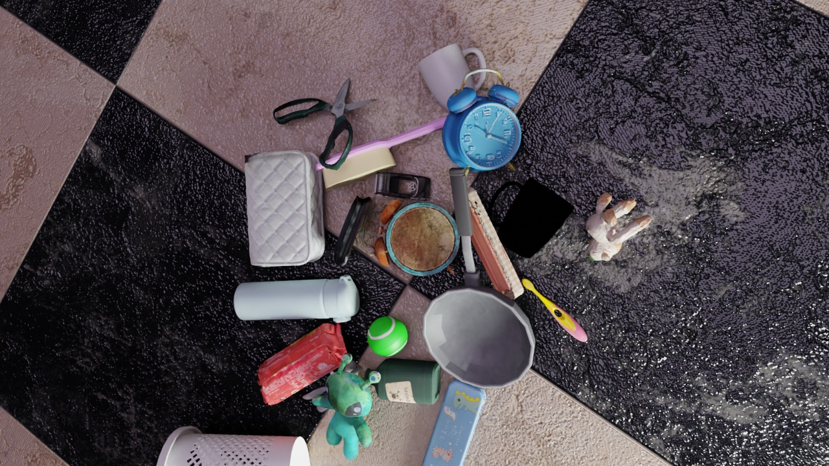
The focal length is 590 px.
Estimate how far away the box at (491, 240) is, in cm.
91.4
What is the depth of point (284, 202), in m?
0.964
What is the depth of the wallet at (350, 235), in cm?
96.2
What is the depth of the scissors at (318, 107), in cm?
96.9
